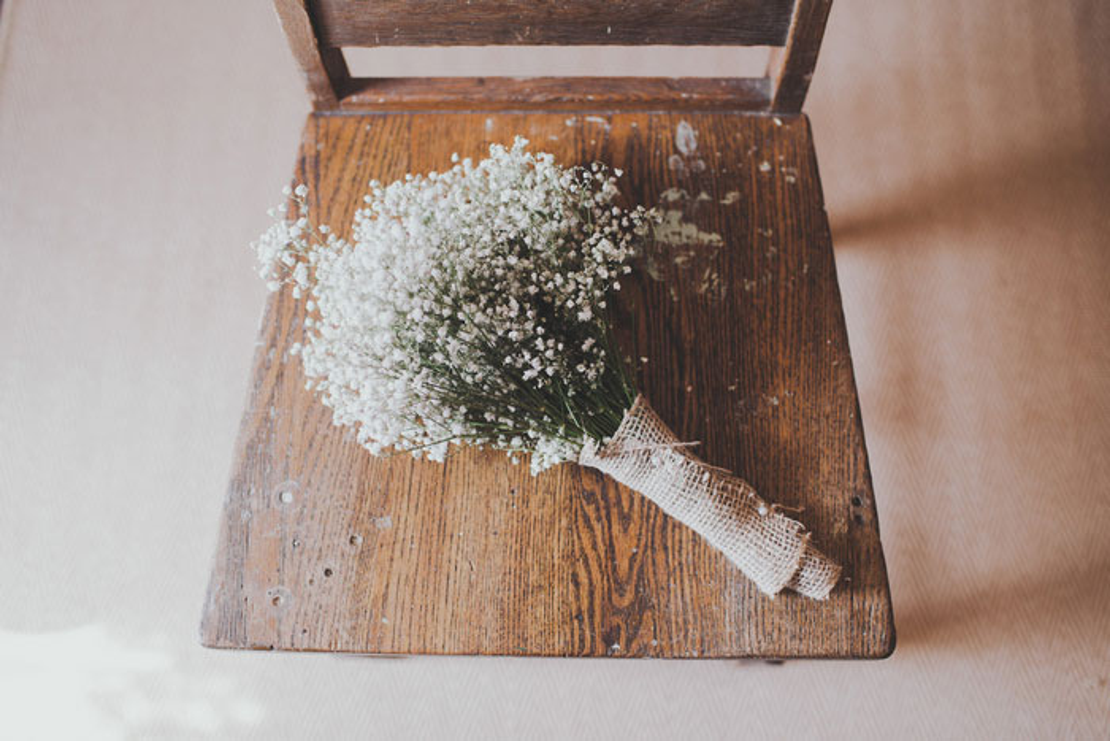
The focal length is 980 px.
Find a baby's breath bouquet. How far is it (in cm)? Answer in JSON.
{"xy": [508, 338], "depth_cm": 52.4}
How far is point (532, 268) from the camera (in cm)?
53.2
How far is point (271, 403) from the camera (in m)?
0.59
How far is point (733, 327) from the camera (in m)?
0.59
